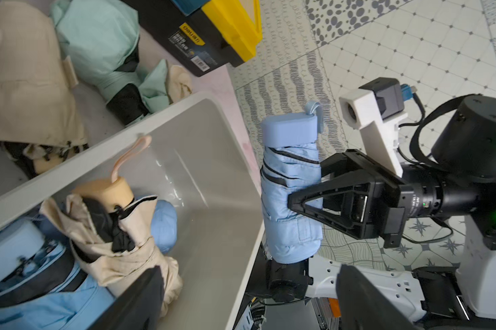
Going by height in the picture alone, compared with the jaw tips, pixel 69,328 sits lower.
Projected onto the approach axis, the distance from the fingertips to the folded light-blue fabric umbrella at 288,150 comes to 14cm.
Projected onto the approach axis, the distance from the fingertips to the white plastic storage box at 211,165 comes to 26cm.
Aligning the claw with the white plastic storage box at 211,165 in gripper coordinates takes 6cm to the left and 10cm down.
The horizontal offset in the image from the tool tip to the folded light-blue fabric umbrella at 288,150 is 4cm to the right.
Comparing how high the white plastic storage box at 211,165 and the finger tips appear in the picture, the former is higher.
